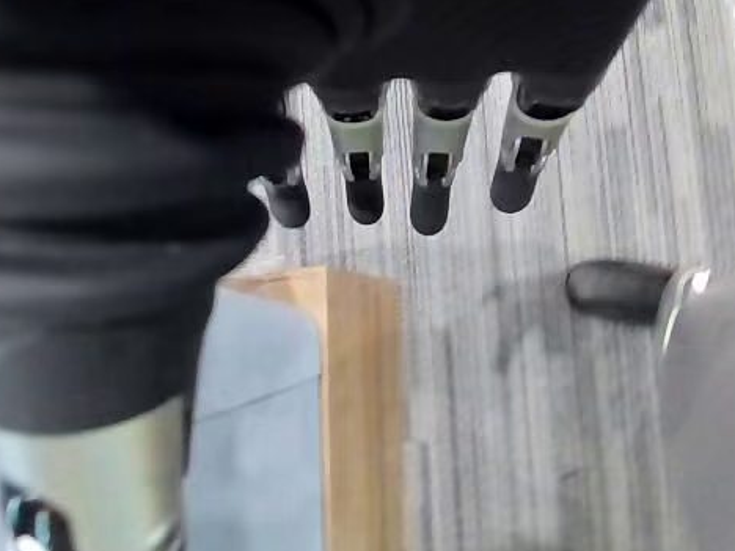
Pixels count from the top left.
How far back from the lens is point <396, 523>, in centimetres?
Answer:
approximately 67.6 centimetres
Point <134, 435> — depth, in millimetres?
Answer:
approximately 66 millimetres
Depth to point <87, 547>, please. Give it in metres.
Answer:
approximately 0.069 metres
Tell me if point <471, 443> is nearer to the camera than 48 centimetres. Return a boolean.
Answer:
false
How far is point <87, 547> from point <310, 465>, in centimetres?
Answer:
approximately 49.4 centimetres
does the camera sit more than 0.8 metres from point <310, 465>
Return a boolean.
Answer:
false
